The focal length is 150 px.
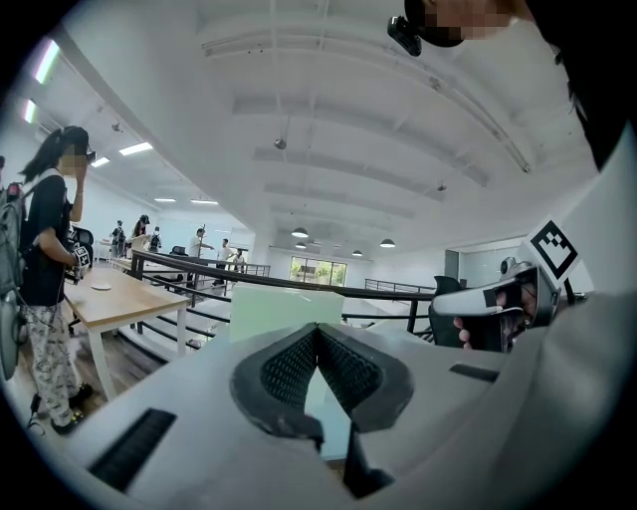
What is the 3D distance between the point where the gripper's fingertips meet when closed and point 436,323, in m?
1.123

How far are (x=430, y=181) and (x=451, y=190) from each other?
85.1 centimetres

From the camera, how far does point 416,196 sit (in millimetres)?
4046

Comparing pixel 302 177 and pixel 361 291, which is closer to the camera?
pixel 361 291

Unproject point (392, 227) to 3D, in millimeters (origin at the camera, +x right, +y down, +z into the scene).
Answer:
(3292, -1014, 6016)

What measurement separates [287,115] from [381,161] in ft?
7.669

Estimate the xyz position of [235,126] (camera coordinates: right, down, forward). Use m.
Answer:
(-1.558, -2.414, 2.175)

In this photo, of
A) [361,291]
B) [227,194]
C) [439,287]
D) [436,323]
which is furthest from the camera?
[227,194]

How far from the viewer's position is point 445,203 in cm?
387.7

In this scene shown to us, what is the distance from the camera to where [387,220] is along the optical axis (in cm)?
560.2

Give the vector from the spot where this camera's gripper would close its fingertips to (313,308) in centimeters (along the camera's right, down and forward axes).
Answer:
(-1.5, 7.1, 20.3)

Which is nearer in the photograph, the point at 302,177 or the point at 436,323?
the point at 436,323

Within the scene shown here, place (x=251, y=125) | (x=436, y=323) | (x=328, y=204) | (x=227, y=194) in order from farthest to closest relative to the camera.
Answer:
(x=328, y=204) → (x=227, y=194) → (x=251, y=125) → (x=436, y=323)

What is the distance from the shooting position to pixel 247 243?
523.4cm

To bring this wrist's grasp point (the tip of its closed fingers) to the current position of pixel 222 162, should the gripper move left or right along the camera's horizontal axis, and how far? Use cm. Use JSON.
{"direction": "left", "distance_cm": 176.7}

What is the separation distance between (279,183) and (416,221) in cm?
529.4

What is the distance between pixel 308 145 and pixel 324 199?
75.87 inches

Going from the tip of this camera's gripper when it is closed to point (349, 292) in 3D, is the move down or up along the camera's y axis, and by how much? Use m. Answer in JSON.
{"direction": "down", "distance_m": 0.294}

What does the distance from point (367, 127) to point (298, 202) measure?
3.616m

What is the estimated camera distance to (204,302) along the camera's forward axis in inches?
105.16

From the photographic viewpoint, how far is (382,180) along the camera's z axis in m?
3.540

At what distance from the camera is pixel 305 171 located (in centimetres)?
382.8

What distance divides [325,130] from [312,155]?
33.52 inches

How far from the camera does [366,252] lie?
7.020m

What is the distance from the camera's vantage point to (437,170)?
2809 mm

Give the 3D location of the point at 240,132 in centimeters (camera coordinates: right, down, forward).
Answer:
(-159.8, -249.0, 247.0)

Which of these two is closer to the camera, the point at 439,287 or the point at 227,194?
the point at 439,287
